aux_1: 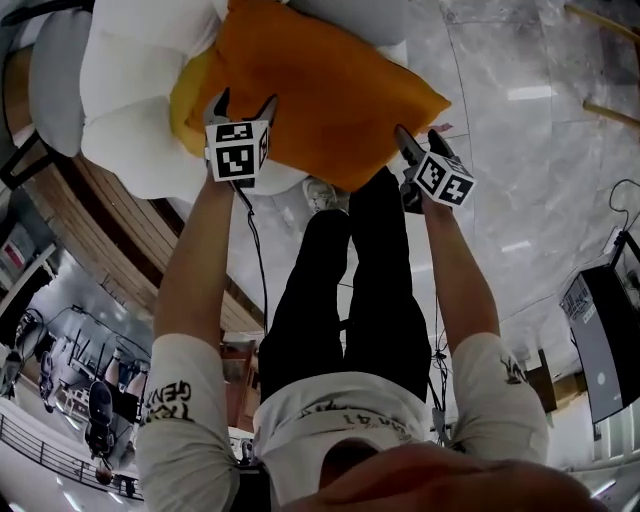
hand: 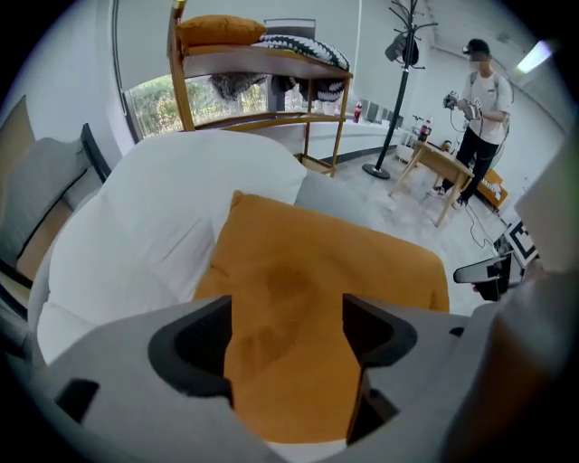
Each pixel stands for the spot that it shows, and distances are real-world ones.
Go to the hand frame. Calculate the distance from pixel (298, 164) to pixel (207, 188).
Looks like 22.7 cm.
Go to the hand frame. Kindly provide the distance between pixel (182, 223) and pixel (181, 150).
My estimate is 14.5 cm.
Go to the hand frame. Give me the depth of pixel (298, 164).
Approximately 32.9 cm.
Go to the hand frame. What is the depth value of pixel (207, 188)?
The camera is 22.6 cm from pixel (207, 188).
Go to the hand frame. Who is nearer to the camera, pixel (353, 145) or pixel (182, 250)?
Going with pixel (182, 250).
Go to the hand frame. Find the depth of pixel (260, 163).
27.1 cm, roughly.
